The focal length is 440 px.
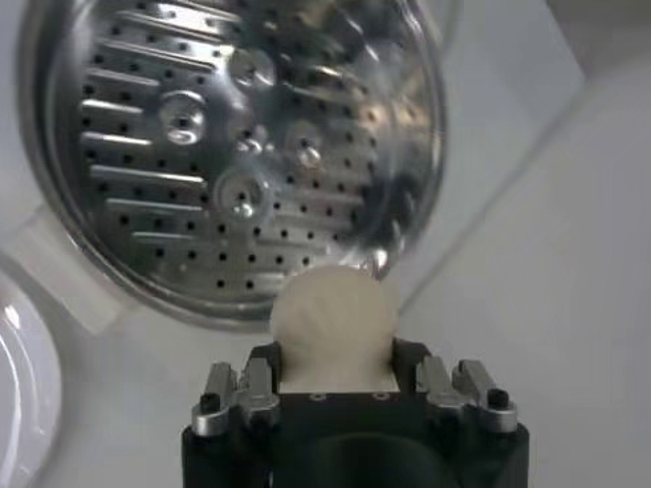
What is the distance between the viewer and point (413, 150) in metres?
0.373

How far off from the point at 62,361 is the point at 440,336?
474mm

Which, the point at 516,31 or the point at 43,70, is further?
the point at 516,31

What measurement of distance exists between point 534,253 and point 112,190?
60.6 cm

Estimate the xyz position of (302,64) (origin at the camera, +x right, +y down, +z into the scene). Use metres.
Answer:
(-0.020, -0.156, 0.381)

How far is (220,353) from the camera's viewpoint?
0.507 meters

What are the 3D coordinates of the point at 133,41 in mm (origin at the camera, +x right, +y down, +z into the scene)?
(-145, -152, 326)

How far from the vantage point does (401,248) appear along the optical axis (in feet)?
1.121

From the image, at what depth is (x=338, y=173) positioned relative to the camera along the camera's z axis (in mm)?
391

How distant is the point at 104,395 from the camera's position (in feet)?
1.504

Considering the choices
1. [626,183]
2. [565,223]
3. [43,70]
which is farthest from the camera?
[565,223]

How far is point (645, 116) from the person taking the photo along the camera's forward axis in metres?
0.582

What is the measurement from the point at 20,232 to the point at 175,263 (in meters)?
0.110

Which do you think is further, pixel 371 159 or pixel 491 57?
pixel 491 57

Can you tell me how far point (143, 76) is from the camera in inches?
13.04

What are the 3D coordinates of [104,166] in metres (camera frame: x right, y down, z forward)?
(-0.167, -0.058, 0.325)

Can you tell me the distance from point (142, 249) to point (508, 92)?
0.579m

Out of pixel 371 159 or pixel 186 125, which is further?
pixel 371 159

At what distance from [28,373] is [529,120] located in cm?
73.7

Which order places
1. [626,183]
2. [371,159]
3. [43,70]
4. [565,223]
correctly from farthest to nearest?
[565,223]
[626,183]
[371,159]
[43,70]

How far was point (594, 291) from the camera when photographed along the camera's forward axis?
0.690m

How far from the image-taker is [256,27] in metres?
0.363
